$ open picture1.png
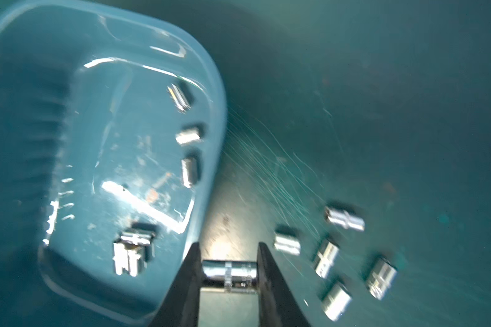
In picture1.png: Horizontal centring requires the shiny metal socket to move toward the left.
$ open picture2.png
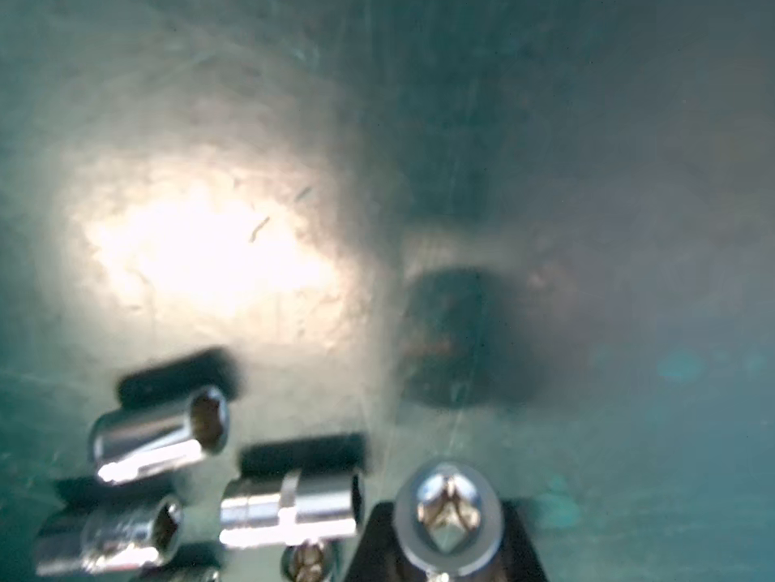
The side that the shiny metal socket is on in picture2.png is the left.
